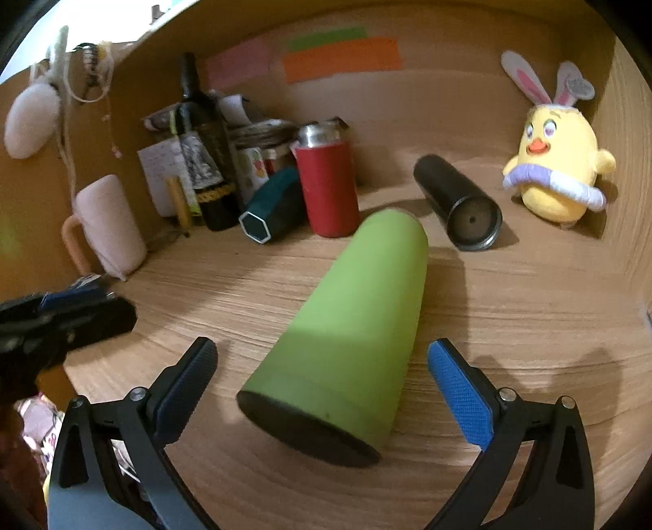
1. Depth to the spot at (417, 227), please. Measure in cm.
It's roughly 18.3 centimetres from the lens.
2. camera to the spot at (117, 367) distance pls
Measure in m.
Around 0.167 metres.
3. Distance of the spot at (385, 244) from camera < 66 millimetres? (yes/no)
no
